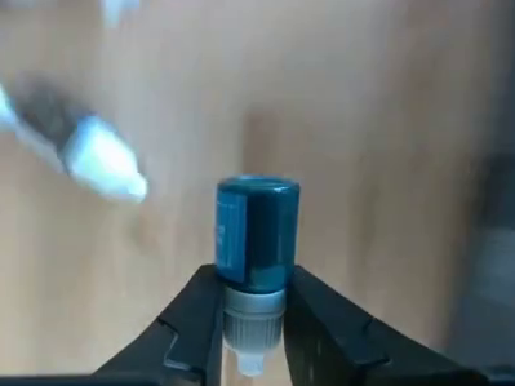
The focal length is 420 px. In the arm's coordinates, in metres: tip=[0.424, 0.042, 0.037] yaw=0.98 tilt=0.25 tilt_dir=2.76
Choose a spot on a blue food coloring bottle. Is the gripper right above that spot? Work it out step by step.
Blue food coloring bottle: at (257, 230)
Where the gripper would land: (260, 290)
Gap right in the image ~ -0.001 m
Gap up in the image ~ 0.020 m
Image right, in the arm's axes = (cos(yaw), sin(yaw)) = (cos(0.98), sin(0.98)) = (0.557, 0.830)
Image up, in the arm's axes = (-sin(yaw), cos(yaw)) = (-0.830, 0.557)
Move = gap right * image right + gap up * image up = -0.001 * (0.557, 0.830) + 0.020 * (-0.830, 0.557) = (-0.017, 0.010) m
Goal = tip + move = (0.424, 0.042) + (-0.017, 0.010) = (0.407, 0.052) m
Distance to move = sqrt((-0.017)**2 + 0.010**2) = 0.01972 m
Lined up (within 0.02 m)? 0.01972 < 0.02, so yes
